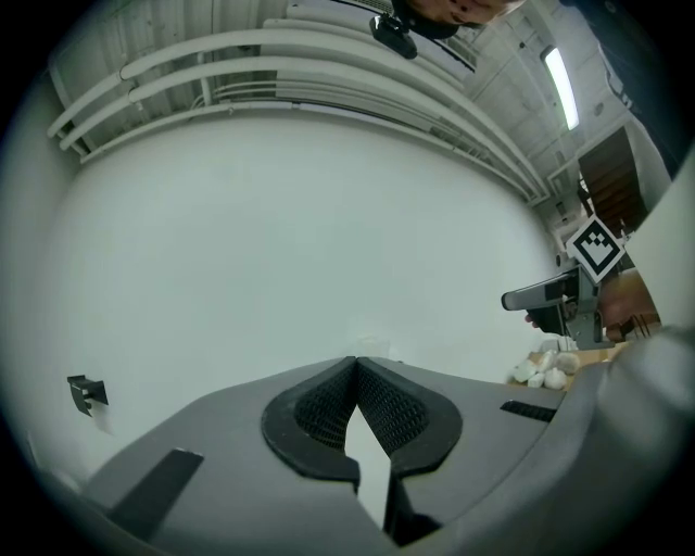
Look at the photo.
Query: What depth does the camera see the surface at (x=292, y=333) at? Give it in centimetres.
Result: 44.8
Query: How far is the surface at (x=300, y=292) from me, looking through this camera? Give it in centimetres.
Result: 49.2
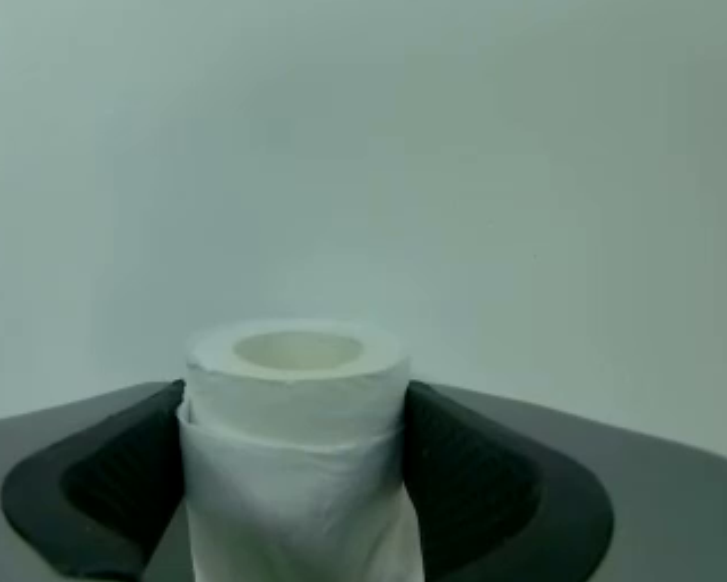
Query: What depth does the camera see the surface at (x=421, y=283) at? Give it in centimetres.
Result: 13.6
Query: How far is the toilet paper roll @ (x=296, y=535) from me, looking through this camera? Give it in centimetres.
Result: 8.7
